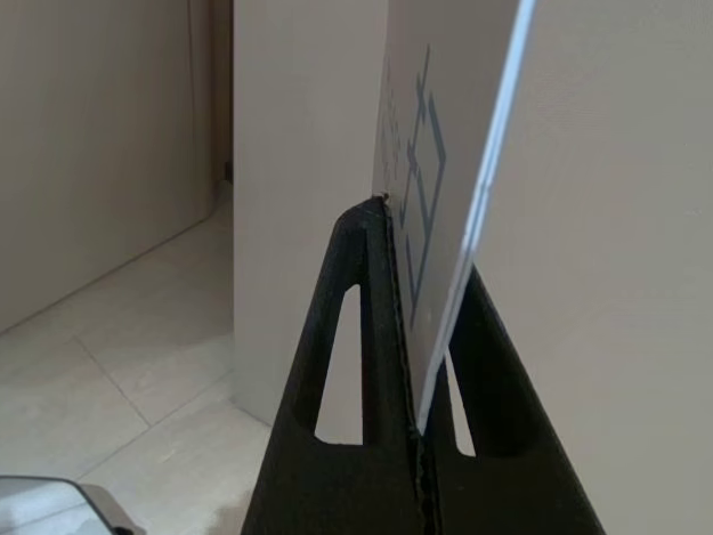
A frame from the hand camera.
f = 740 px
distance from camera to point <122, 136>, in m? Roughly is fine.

About 1.06 meters.

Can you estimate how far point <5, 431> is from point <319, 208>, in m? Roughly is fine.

About 0.63 meters.

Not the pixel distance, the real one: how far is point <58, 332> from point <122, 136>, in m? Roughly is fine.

About 0.31 meters.

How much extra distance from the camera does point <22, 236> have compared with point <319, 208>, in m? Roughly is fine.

About 0.39 meters.

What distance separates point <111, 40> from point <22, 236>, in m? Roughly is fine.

About 0.30 meters.

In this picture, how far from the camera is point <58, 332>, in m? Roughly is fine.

About 1.09 meters.

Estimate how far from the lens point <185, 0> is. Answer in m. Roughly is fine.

About 1.00 meters.

